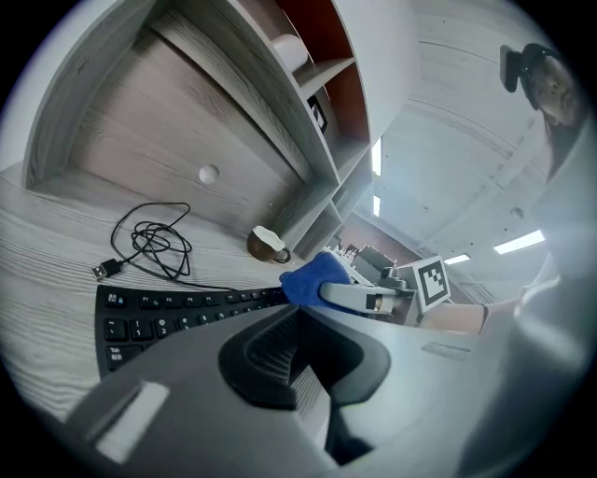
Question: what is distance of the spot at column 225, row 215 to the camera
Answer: 15.4 inches

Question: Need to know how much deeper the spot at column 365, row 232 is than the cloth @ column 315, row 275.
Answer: 199.2 inches

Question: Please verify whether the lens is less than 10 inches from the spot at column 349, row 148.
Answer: no

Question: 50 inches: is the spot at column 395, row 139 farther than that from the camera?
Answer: yes

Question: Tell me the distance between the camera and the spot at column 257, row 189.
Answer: 16.5 inches

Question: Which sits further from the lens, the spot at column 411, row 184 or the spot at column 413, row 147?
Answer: the spot at column 411, row 184

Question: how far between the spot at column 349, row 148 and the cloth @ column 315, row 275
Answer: 20.5 inches

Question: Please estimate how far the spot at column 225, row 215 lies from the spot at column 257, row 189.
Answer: 5.1 inches

